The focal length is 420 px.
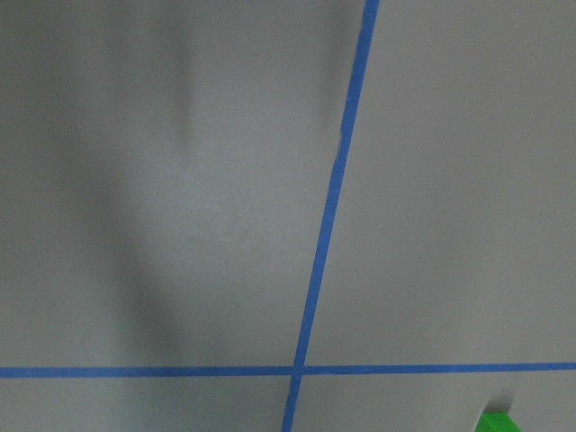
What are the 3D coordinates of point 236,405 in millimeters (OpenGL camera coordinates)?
(-48, -173, -376)

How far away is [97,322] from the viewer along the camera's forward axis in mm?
322

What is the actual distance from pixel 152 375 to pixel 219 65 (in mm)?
254

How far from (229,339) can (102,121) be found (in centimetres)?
19.8

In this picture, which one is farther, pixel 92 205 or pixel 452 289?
pixel 452 289

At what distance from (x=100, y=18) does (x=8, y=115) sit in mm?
84

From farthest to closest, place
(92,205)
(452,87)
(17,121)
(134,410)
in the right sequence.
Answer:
(134,410), (452,87), (92,205), (17,121)

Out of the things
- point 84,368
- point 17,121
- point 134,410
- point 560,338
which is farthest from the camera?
point 560,338

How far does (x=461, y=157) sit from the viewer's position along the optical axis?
33.3 cm

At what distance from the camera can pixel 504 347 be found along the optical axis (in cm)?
41.9

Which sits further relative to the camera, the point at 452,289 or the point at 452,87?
the point at 452,289

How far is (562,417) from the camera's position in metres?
0.477

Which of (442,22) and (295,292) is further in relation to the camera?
(295,292)

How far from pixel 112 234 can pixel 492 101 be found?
303mm

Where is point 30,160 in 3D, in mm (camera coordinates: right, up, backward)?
(-170, 35, -272)

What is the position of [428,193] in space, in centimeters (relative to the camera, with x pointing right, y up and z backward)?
(11.4, 1.8, -33.9)

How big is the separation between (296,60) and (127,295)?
214 millimetres

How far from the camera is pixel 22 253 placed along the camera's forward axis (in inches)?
11.50

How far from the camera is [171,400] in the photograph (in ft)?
1.182

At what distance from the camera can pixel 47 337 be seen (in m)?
0.318

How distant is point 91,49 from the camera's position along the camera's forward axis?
0.843ft

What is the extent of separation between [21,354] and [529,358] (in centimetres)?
47.2

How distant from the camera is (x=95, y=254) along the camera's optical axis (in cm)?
30.3
